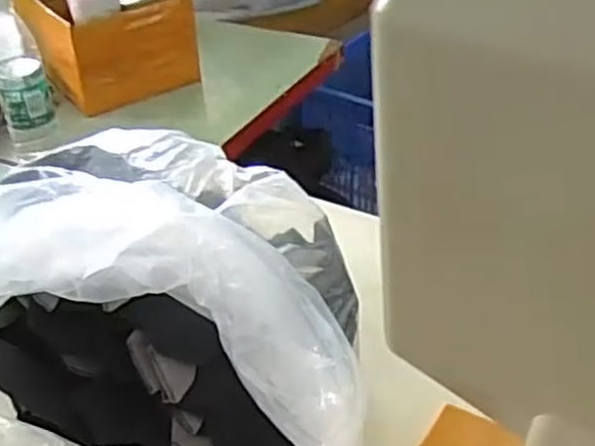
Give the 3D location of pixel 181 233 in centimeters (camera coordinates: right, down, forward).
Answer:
(-6.6, 0.6, 41.7)

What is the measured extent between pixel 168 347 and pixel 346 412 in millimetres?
138

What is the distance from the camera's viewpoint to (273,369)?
0.445 meters

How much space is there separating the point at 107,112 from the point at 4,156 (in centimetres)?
17.1

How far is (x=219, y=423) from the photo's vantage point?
49.3 centimetres

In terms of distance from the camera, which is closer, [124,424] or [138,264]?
[138,264]

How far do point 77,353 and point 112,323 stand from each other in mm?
32

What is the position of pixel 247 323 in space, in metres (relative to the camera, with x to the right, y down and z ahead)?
(-0.031, 0.060, 0.436)

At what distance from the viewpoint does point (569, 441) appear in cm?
17.2

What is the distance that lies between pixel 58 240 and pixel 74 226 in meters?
0.013

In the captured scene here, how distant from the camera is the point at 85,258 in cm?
42.1

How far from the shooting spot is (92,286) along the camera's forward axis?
0.424 m

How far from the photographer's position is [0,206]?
1.425 feet

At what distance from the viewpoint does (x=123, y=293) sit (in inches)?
17.58

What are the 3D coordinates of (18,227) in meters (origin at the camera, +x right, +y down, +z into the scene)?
(-0.168, 0.003, 0.433)

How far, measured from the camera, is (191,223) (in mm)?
420

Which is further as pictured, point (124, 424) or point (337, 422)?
point (124, 424)

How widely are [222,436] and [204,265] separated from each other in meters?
0.141

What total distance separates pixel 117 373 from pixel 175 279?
0.112 meters

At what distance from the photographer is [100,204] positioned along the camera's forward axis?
450mm
